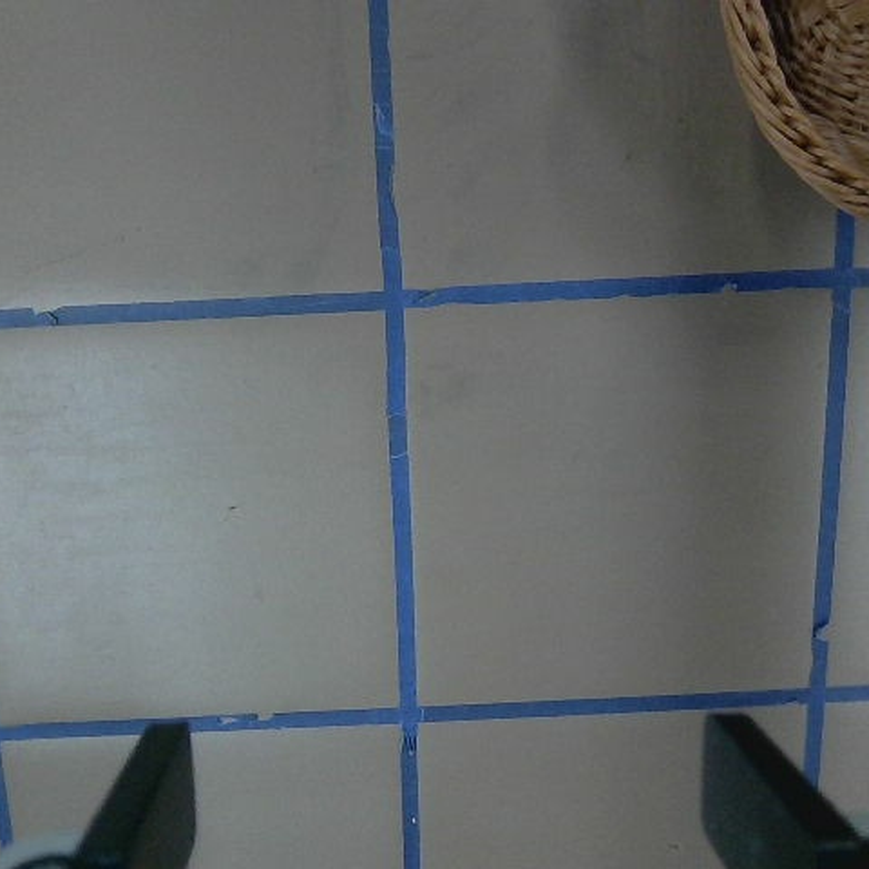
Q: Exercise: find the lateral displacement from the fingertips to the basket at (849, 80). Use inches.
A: 8.6 in right
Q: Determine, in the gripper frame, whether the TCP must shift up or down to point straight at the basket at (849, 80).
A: up
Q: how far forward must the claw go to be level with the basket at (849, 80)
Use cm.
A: 26.8 cm
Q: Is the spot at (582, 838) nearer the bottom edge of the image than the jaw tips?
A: yes
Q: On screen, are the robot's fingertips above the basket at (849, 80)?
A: no
